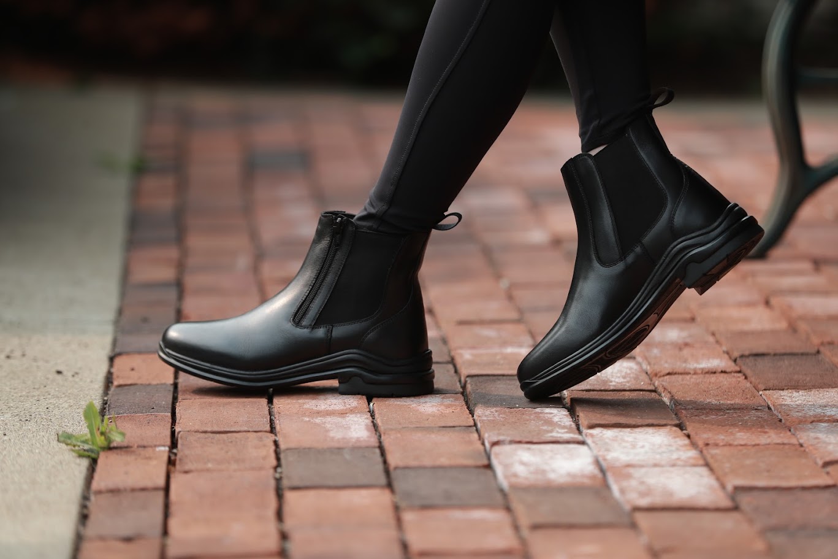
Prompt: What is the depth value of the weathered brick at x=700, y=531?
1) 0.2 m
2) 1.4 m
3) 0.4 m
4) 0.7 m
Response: 2)

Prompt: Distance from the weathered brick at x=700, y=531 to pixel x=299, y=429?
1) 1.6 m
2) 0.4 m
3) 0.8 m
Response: 2)

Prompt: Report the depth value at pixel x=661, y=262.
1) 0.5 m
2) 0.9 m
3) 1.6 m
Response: 3)

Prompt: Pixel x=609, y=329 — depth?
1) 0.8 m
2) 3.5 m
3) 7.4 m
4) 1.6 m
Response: 4)

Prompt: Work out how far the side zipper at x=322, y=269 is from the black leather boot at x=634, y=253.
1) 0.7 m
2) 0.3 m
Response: 2)

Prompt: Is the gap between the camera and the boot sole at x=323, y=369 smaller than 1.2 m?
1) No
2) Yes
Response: 1)

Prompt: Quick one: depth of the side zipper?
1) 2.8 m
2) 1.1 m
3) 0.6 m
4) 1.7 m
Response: 4)

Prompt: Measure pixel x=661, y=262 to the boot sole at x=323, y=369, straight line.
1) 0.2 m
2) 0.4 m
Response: 2)

